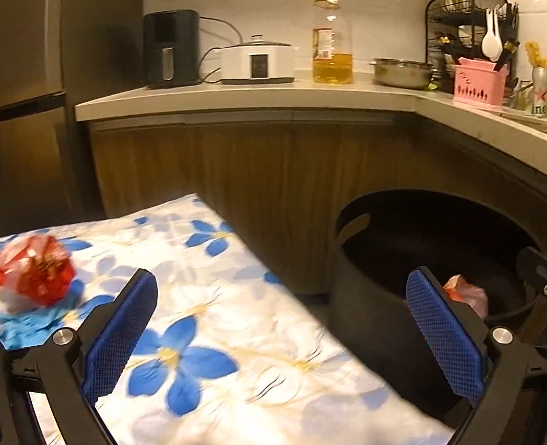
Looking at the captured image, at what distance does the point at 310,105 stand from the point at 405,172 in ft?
1.183

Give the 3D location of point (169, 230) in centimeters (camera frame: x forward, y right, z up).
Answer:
(43.5, -15.6, -1.4)

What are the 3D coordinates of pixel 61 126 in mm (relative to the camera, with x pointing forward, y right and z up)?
(657, -592, 246)

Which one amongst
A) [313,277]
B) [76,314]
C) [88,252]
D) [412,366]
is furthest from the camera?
[313,277]

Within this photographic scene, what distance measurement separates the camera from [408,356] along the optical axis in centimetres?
19.9

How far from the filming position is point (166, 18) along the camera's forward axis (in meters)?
0.870

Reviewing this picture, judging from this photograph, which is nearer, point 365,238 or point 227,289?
point 227,289

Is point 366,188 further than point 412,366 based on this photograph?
Yes

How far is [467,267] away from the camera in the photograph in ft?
1.098

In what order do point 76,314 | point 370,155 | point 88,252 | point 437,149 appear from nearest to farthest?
point 76,314 → point 88,252 → point 437,149 → point 370,155

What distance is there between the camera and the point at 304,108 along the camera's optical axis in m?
0.752

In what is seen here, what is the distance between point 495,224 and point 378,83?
3.342ft

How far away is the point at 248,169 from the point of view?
0.830m

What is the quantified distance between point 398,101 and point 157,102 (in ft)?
2.129

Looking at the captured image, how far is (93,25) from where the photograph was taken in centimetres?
68.9

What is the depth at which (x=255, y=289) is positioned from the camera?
1.057 feet

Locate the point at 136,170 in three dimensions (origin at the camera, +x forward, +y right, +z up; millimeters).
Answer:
(823, -408, 146)

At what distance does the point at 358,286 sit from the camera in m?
0.216

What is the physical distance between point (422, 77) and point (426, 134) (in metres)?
0.452

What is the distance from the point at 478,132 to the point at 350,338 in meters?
0.462

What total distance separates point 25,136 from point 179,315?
2.569 ft

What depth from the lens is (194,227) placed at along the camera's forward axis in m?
0.446

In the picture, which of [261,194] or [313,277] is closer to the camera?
[261,194]
